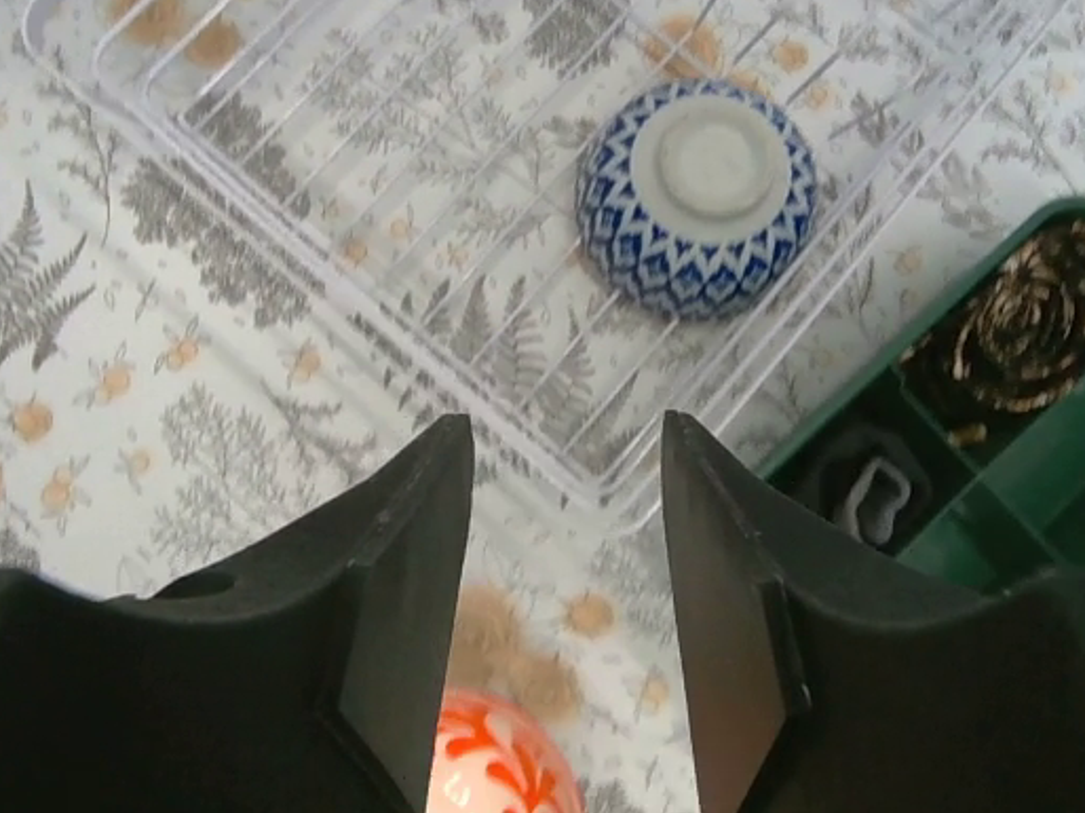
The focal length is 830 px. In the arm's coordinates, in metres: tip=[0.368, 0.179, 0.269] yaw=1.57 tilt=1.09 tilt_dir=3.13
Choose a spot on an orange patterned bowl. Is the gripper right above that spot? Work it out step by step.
Orange patterned bowl: at (499, 769)
Where the gripper would land: (561, 480)
Error right in the picture ≈ -0.024 m
Error up in the picture ≈ -0.117 m
Picture right, in the arm's axes = (cos(yaw), sin(yaw)) = (cos(1.57), sin(1.57)) = (0.001, 1.000)
Picture up, in the arm's axes = (-sin(yaw), cos(yaw)) = (-1.000, 0.001)
Move = error right × picture right + error up × picture up = -0.024 × (0.001, 1.000) + (-0.117) × (-1.000, 0.001) = (0.117, -0.024) m
Goal = tip + move = (0.368, 0.179) + (0.117, -0.024) = (0.485, 0.155) m
Distance to move = √(0.117² + (-0.024)²) = 0.119 m
Lined up (within 0.02 m)? 0.119 ≥ 0.02, so no
